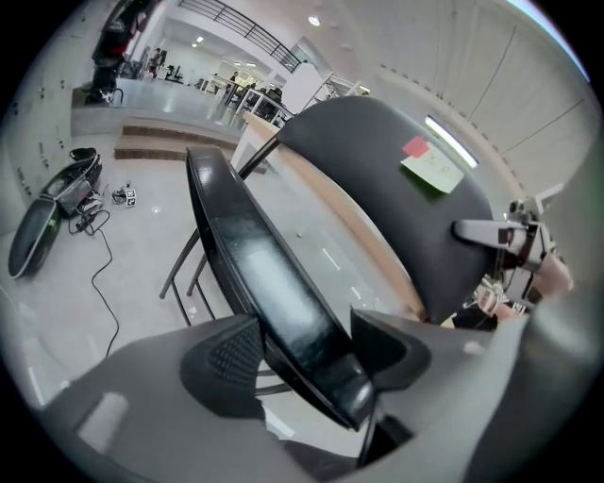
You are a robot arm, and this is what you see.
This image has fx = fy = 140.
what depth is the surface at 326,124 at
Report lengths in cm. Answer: Looking through the camera, the surface at 326,124 is about 21 cm away.
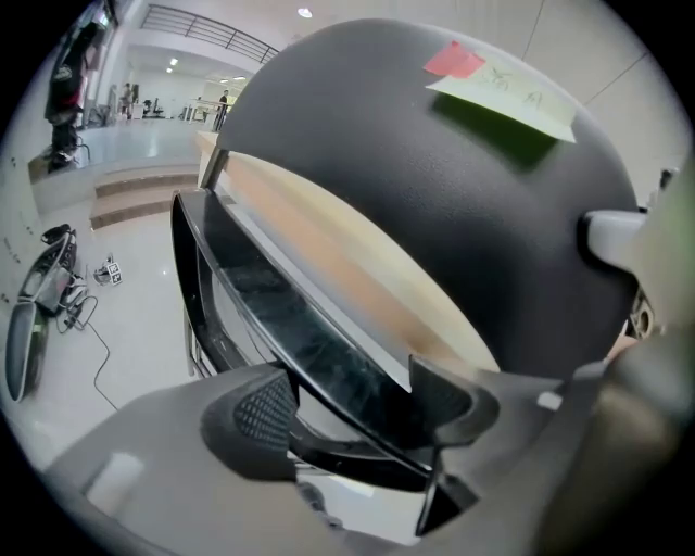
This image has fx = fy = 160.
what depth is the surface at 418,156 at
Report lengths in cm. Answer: Looking through the camera, the surface at 418,156 is about 8 cm away.
